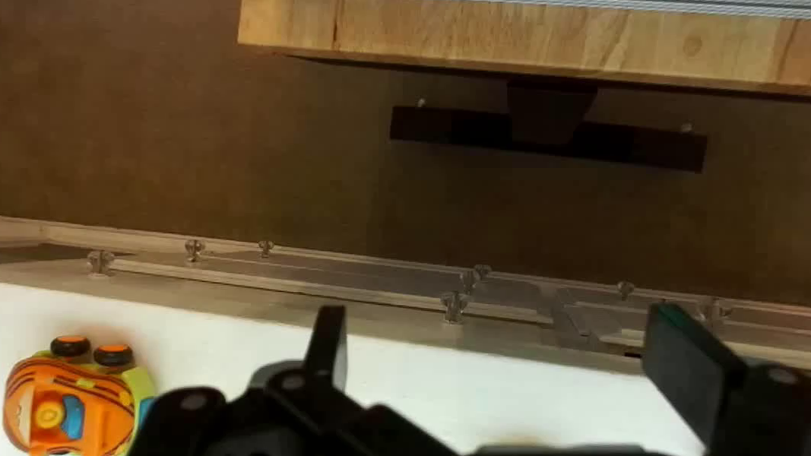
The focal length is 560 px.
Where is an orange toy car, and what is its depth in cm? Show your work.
Pixel: (77, 401)
Edge pixels: (74, 454), (85, 338)
Span in the image = √((85 - 74)² + (454 - 338)²) = 117 px
Real span ≈ 9.3 cm
Distance = focal length · real span / span in the image = 560 · 9.3 / 117 = 44.5 cm
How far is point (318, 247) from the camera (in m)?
1.293
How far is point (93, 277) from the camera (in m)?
0.615
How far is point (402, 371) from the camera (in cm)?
42.5
